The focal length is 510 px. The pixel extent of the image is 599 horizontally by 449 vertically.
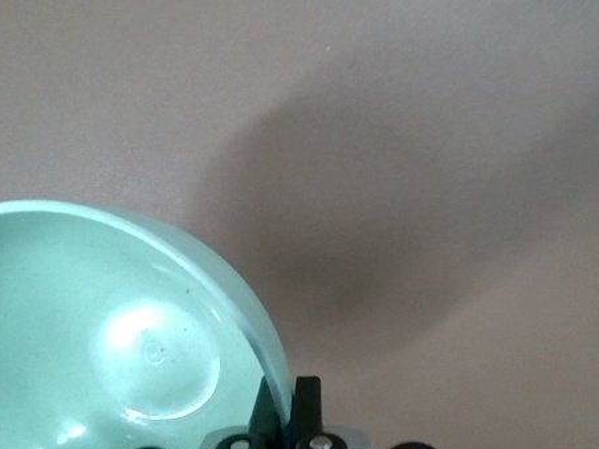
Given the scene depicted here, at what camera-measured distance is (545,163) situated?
9.58 inches

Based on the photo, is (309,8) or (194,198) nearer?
(309,8)

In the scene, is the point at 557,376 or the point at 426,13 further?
the point at 557,376

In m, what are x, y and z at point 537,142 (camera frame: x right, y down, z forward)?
(0.115, -0.040, 0.241)

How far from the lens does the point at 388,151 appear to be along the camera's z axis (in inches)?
9.92

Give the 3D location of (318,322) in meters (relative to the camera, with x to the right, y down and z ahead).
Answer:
(0.011, 0.053, 0.278)

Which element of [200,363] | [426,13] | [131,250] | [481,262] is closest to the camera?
[131,250]

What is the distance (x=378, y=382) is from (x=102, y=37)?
0.753 feet

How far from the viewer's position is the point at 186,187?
0.270 m

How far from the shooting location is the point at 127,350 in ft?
0.664

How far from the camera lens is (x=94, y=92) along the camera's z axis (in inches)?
10.39

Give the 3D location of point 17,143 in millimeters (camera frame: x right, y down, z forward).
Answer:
(-148, -43, 276)

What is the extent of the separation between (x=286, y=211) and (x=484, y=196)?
10.0cm

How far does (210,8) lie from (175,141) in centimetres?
6.7

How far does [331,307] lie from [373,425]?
0.074 m

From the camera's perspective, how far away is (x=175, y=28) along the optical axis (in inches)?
9.89

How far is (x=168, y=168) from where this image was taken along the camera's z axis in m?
0.268

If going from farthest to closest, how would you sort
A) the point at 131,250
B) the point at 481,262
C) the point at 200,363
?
the point at 481,262, the point at 200,363, the point at 131,250

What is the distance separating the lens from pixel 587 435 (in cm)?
27.3

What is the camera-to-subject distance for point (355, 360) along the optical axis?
0.280m

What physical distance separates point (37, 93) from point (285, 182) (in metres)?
0.136

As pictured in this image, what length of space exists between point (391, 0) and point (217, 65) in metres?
0.089

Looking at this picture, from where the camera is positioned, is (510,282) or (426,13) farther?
(510,282)
